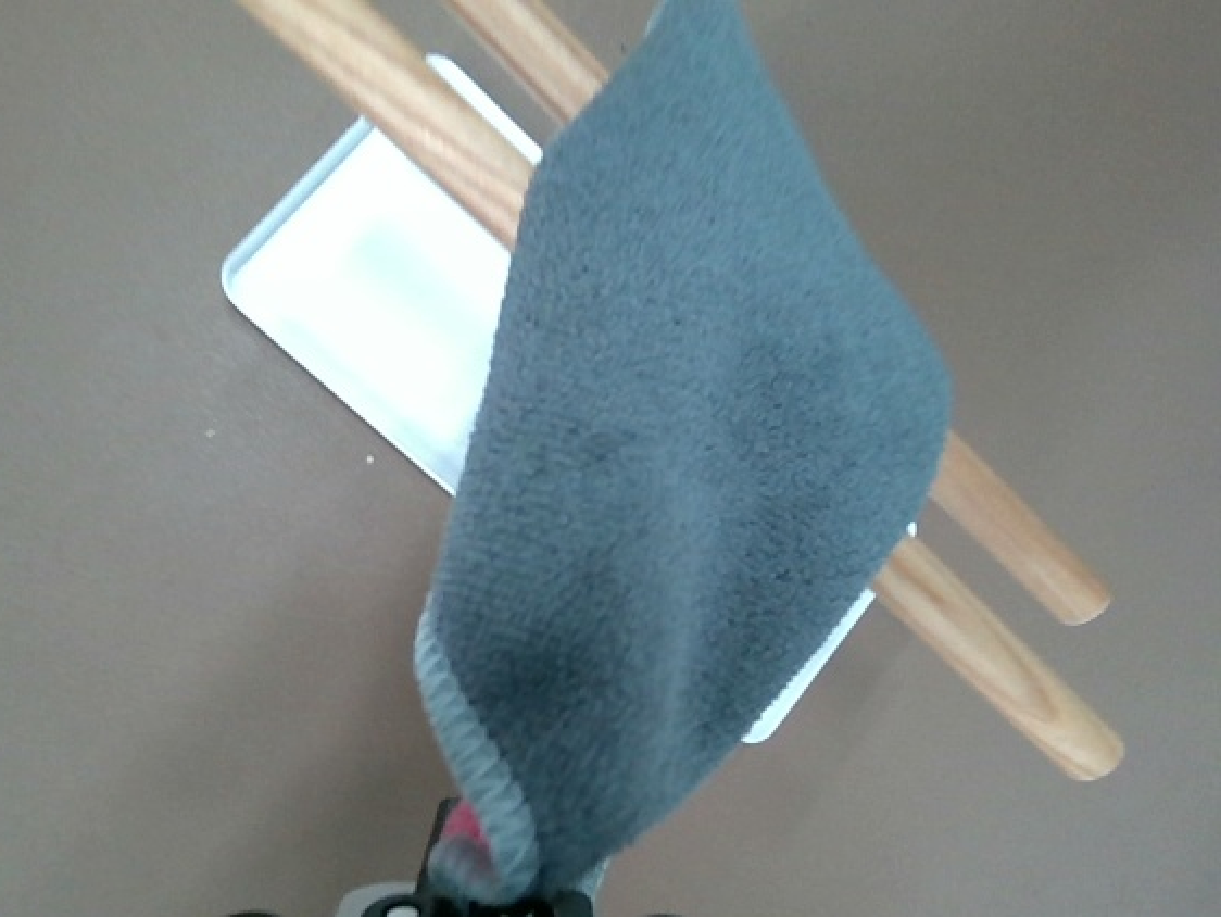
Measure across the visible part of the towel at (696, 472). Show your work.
Physical size ≈ 13.3 cm
Opposite edges: (596, 873), (787, 112)
Size in the image = √((787 − 596)² + (873 − 112)²) = 785 px
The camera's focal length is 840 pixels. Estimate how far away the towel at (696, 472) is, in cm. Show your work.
Depth = focal length × physical size ÷ size in the image = 840 × 13.3 ÷ 785 = 14.2 cm
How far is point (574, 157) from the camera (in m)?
0.139
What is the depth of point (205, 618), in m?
0.262
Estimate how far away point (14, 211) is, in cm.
24.9
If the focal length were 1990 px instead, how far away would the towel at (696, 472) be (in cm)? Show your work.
Depth = focal length × physical size ÷ size in the image = 1990 × 13.3 ÷ 785 = 33.7 cm
